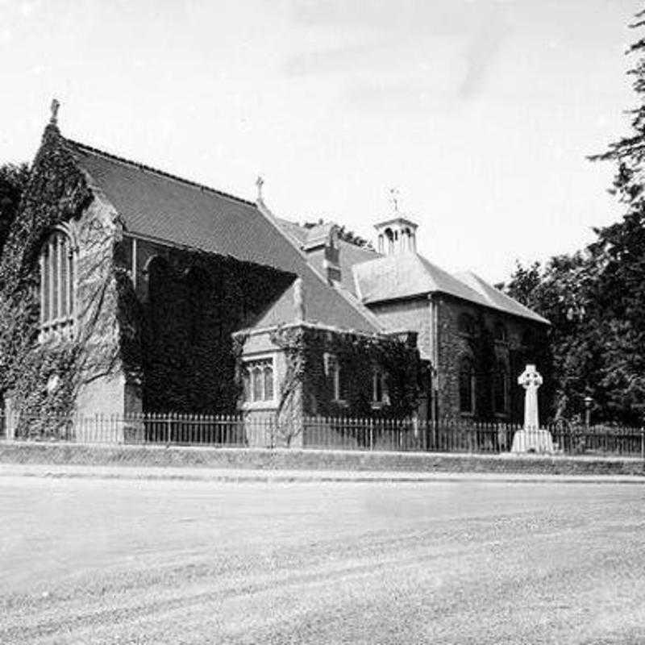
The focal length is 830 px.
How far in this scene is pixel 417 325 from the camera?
3744 centimetres

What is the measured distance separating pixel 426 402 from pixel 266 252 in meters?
9.47

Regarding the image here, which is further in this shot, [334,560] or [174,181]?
[174,181]

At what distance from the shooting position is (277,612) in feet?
21.2

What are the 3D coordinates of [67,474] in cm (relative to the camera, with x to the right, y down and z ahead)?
(-597, 356, 1952)

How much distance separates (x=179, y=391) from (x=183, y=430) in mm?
2627

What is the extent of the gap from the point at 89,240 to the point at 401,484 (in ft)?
52.7

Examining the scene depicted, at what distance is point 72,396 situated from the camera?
96.5 ft

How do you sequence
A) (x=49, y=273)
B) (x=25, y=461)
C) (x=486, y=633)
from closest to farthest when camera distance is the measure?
(x=486, y=633) < (x=25, y=461) < (x=49, y=273)

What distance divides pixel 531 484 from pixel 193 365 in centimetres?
1393

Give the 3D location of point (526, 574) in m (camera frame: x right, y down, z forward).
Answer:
(1.93, 2.38, 7.89)

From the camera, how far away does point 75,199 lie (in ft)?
100

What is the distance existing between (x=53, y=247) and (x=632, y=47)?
22.1m

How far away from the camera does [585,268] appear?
3350 centimetres

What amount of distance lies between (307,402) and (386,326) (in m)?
9.62

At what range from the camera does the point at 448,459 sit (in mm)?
22953

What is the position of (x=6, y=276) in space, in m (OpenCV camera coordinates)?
(-12.61, -1.82, 33.31)

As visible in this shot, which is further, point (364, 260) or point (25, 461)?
point (364, 260)

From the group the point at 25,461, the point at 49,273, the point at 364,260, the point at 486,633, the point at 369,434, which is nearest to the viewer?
the point at 486,633

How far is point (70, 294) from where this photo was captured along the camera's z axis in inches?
1212

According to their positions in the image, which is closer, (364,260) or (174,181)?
(174,181)

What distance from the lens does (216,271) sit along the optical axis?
3184cm

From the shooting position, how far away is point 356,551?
918cm
